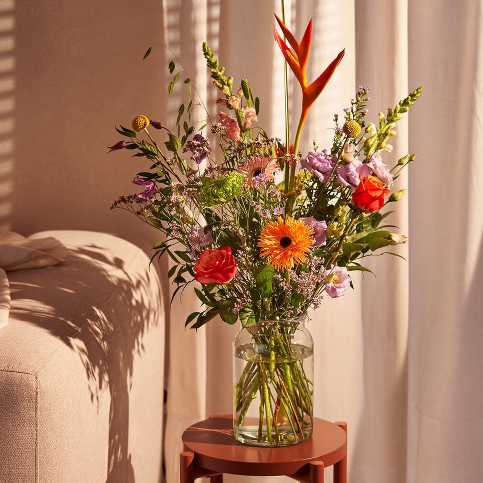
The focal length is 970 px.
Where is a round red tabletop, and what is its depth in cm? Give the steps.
Location: (260, 459)
Edge pixels: (185, 448), (345, 451)
Apparent size = √((345 − 185)² + (451 − 448)²) = 160 px
Real size ≈ 31.9 cm
Depth = focal length × real size / apparent size = 970 × 31.9 / 160 = 193.4 cm
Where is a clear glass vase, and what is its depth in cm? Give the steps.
Location: (273, 383)
Edge pixels: (270, 445), (276, 320)
Apparent size = √((276 − 270)² + (445 − 320)²) = 125 px
Real size ≈ 24.9 cm
Depth = focal length × real size / apparent size = 970 × 24.9 / 125 = 193.2 cm
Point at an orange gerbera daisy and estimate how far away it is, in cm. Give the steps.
Location: (285, 242)
Edge pixels: (261, 255), (311, 228)
Apparent size = √((311 − 261)² + (255 − 228)²) = 57 px
Real size ≈ 10.3 cm
Depth = focal length × real size / apparent size = 970 × 10.3 / 57 = 175.3 cm
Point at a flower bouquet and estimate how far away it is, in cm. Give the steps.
Location: (266, 227)
Edge pixels: (272, 444), (275, 16)
Apparent size = √((275 − 272)² + (444 − 16)²) = 428 px
Real size ≈ 83.8 cm
Depth = focal length × real size / apparent size = 970 × 83.8 / 428 = 189.9 cm
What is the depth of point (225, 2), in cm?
239.5
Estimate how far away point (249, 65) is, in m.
2.39
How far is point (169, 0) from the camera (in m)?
2.38
